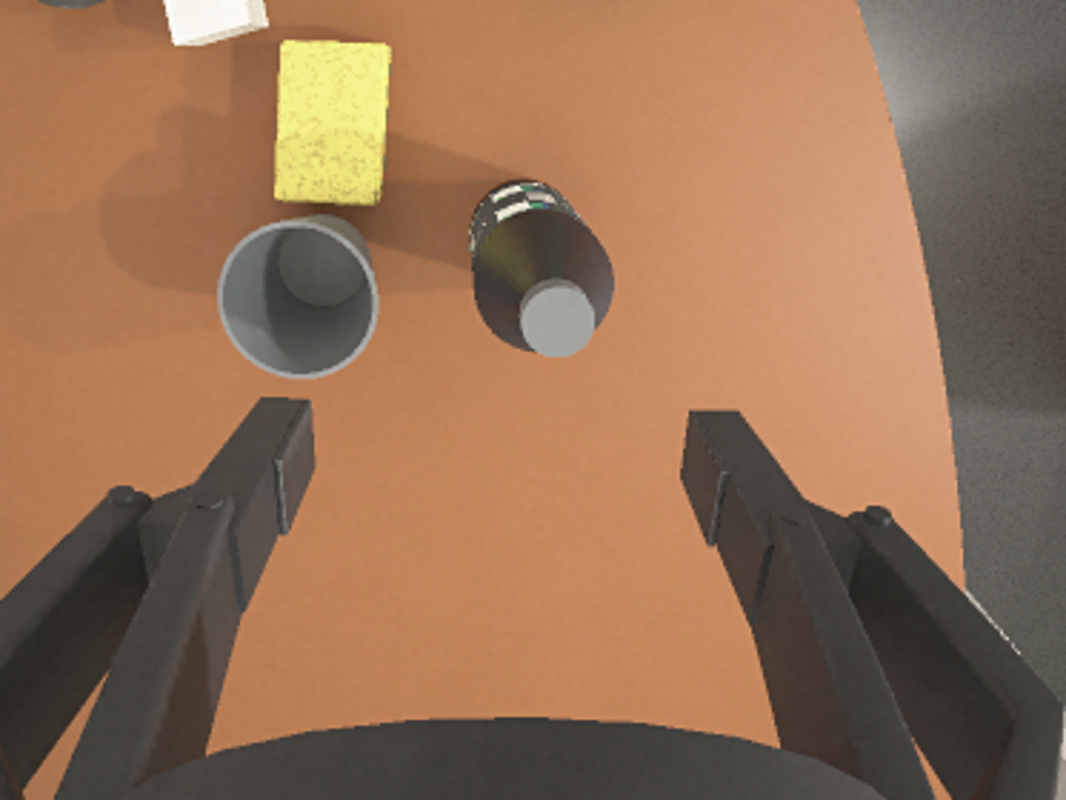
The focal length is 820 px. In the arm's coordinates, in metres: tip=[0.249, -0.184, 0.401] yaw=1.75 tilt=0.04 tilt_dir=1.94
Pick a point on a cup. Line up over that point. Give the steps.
Cup: pixel (298, 295)
Spot straight below the gripper: (472, 189)
Error right in the picture ≈ -0.109 m
Error up in the picture ≈ -0.068 m
Picture right, in the arm's axes = (cos(yaw), sin(yaw)) = (cos(1.75), sin(1.75)) = (-0.178, 0.984)
Picture up, in the arm's axes = (-sin(yaw), cos(yaw)) = (-0.984, -0.178)
Move = error right · picture right + error up · picture up = -0.109 · (-0.178, 0.984) + (-0.068) · (-0.984, -0.178) = (0.086, -0.095) m
Target = tip + move = (0.249, -0.184) + (0.086, -0.095) = (0.335, -0.279) m
Length of the move = √(0.086² + (-0.095)²) = 0.128 m
Lined up already (within 0.02 m)? 0.128 ≥ 0.02, so no
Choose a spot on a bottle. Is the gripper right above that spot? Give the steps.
Bottle: pixel (533, 264)
Spot straight below the gripper: (472, 189)
Error right in the picture ≈ 0.024 m
Error up in the picture ≈ -0.008 m
Picture right, in the arm's axes = (cos(yaw), sin(yaw)) = (cos(1.75), sin(1.75)) = (-0.178, 0.984)
Picture up, in the arm's axes = (-sin(yaw), cos(yaw)) = (-0.984, -0.178)
Move = error right · picture right + error up · picture up = 0.024 · (-0.178, 0.984) + (-0.008) · (-0.984, -0.178) = (0.004, 0.025) m
Target = tip + move = (0.249, -0.184) + (0.004, 0.025) = (0.253, -0.159) m
Length of the move = √(0.004² + 0.025²) = 0.025 m
Lined up (within 0.02 m)? 0.025 ≥ 0.02, so no
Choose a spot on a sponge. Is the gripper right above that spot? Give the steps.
Sponge: pixel (332, 121)
Spot straight below the gripper: (472, 189)
Error right in the picture ≈ -0.080 m
Error up in the picture ≈ 0.044 m
Picture right, in the arm's axes = (cos(yaw), sin(yaw)) = (cos(1.75), sin(1.75)) = (-0.178, 0.984)
Picture up, in the arm's axes = (-sin(yaw), cos(yaw)) = (-0.984, -0.178)
Move = error right · picture right + error up · picture up = -0.080 · (-0.178, 0.984) + 0.044 · (-0.984, -0.178) = (-0.029, -0.087) m
Target = tip + move = (0.249, -0.184) + (-0.029, -0.087) = (0.220, -0.271) m
Length of the move = √((-0.029)² + (-0.087)²) = 0.092 m
Lined up (within 0.02 m)? 0.092 ≥ 0.02, so no
